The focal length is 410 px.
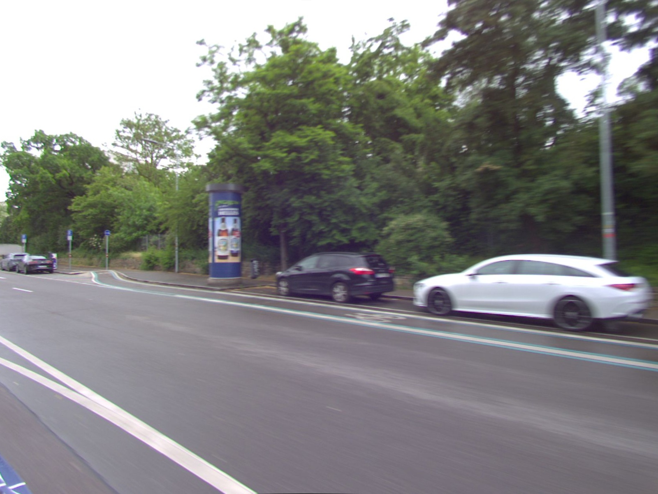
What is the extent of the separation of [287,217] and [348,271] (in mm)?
7576

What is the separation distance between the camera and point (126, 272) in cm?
2935

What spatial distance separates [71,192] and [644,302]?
55588 millimetres

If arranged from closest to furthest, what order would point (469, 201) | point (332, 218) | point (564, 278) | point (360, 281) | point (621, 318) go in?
point (621, 318)
point (564, 278)
point (360, 281)
point (469, 201)
point (332, 218)

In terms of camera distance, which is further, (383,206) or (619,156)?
(383,206)

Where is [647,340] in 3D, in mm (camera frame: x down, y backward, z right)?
(1541, -7262, 5401)

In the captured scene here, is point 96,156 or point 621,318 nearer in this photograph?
point 621,318

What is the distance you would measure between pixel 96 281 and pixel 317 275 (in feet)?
53.7

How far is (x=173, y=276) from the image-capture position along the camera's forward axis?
24.9m

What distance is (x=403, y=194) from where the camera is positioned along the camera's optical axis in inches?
754

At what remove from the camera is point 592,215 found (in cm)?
1409

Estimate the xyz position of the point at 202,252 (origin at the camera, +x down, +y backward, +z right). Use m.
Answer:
(0.35, -25.33, -7.93)

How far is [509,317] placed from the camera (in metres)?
9.11

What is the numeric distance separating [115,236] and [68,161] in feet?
66.5

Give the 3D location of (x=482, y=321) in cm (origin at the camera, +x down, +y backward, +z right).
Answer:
(156, -903, 329)

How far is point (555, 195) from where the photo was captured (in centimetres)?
1150

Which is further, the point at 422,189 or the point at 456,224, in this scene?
the point at 422,189

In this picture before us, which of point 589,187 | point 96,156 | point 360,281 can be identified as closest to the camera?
point 360,281

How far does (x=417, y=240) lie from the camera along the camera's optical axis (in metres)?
15.1

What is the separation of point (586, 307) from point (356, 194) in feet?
36.0

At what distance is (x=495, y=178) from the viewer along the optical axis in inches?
526

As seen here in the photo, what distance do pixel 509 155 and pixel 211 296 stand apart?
10737mm

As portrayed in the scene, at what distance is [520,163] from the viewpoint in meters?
13.5
